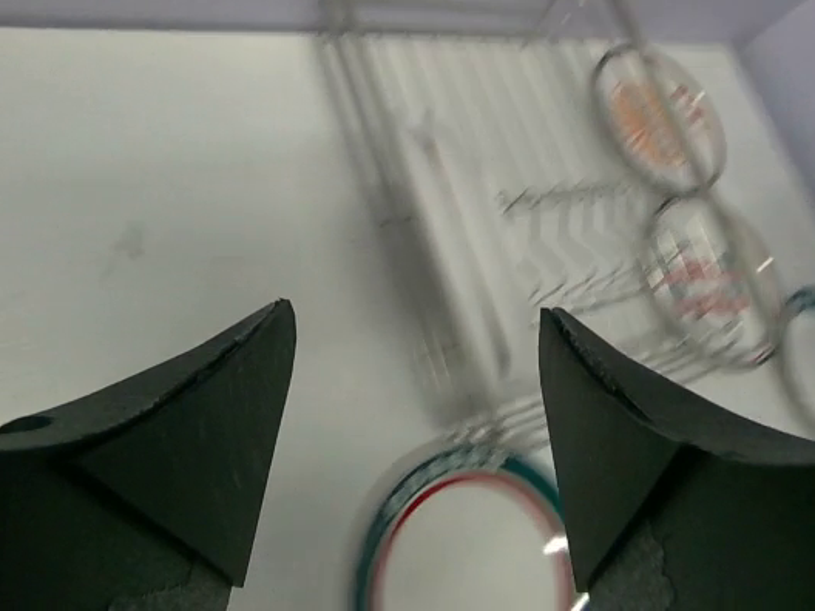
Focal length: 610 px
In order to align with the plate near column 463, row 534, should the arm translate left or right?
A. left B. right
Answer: B.
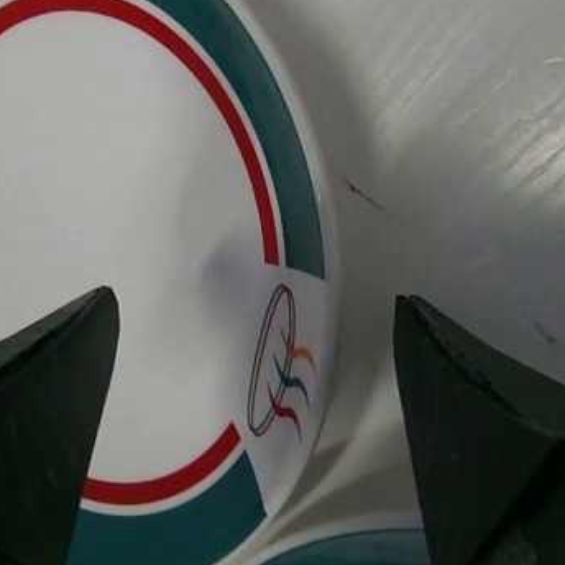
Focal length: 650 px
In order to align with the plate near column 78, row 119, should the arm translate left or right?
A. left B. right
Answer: A.
